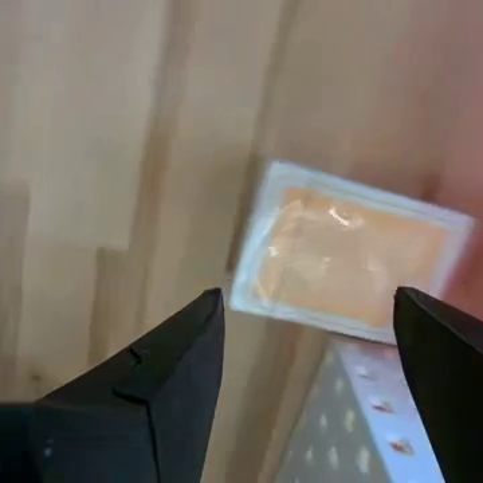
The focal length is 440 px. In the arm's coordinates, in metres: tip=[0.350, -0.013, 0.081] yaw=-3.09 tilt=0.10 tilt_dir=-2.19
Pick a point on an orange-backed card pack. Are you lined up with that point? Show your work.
Orange-backed card pack: pixel (346, 240)
Where the gripper would land: (292, 237)
Offset right in the picture ≈ 0.023 m
Offset up in the picture ≈ -0.002 m
Picture right, in the arm's axes = (cos(yaw), sin(yaw)) = (cos(-3.09), sin(-3.09)) = (-0.999, -0.052)
Picture up, in the arm's axes = (-sin(yaw), cos(yaw)) = (0.052, -0.999)
Move = offset right × picture right + offset up × picture up = 0.023 × (-0.999, -0.052) + (-0.002) × (0.052, -0.999) = (-0.023, 0.001) m
Goal = tip + move = (0.350, -0.013) + (-0.023, 0.001) = (0.327, -0.012) m
Length of the move = √((-0.023)² + 0.001²) = 0.023 m
Lined up (within 0.02 m)? 0.023 ≥ 0.02, so no
